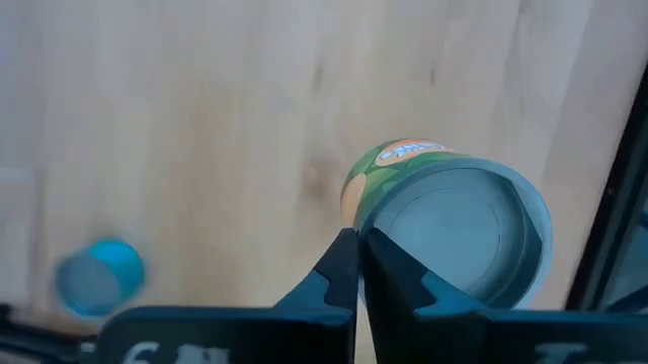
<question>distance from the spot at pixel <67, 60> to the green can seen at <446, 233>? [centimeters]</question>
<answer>Roughly 33.9cm.</answer>
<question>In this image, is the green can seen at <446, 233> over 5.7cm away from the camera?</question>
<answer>Yes.</answer>
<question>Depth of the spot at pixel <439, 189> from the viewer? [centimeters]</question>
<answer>Roughly 11.8cm.</answer>
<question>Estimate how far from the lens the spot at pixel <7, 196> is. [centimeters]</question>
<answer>Roughly 31.3cm.</answer>
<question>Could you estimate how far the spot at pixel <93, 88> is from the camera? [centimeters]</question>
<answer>Roughly 28.5cm.</answer>
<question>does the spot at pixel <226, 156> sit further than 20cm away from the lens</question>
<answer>Yes.</answer>
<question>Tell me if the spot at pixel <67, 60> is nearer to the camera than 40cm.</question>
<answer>Yes.</answer>
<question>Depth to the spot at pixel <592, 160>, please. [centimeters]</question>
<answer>Roughly 25.1cm.</answer>
